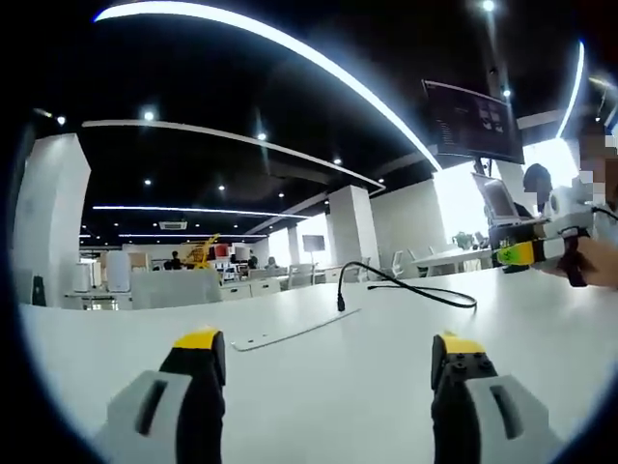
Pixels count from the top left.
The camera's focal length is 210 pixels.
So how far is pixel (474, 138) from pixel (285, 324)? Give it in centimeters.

~98.3cm

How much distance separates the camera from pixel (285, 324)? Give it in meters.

~0.405m

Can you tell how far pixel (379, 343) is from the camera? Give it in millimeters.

~250mm

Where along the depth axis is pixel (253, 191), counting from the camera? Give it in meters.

~4.714m

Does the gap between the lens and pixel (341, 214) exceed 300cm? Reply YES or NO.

YES

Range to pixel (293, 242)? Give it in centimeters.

~666.8cm

